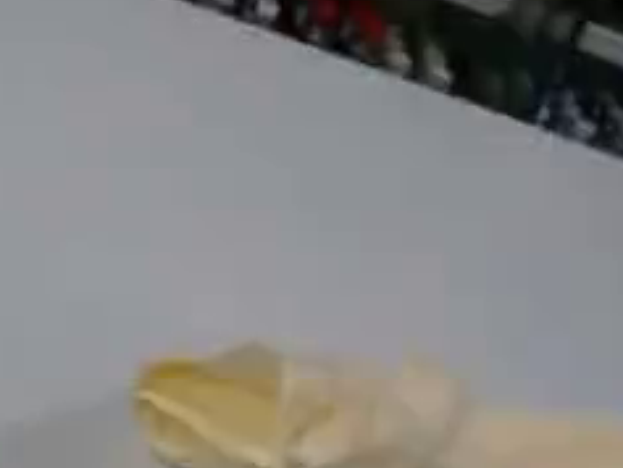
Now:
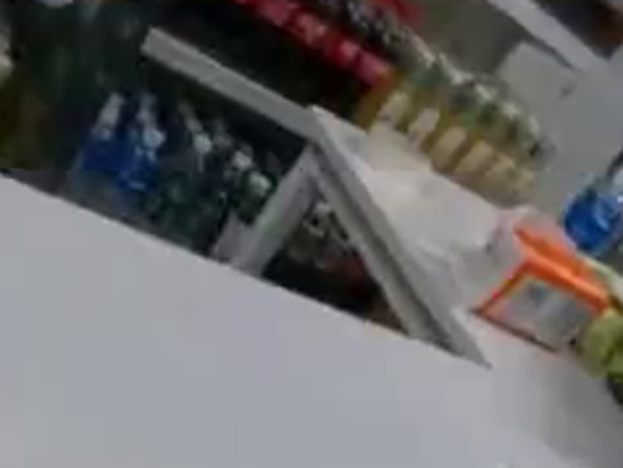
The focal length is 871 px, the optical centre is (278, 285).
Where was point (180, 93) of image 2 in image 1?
[600, 84]
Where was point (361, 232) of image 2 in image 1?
out of view
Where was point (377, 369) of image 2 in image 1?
out of view
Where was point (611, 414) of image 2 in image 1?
out of view
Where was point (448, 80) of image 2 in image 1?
out of view
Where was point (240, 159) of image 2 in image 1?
out of view
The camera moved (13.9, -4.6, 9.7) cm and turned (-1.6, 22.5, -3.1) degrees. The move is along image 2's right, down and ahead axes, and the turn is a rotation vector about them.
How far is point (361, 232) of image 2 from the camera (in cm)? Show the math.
Same point in image 1: out of view, so can't triangulate
Depth: about 111.7 cm
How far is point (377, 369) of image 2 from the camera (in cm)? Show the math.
Same point in image 1: out of view, so can't triangulate
Depth: about 67.8 cm
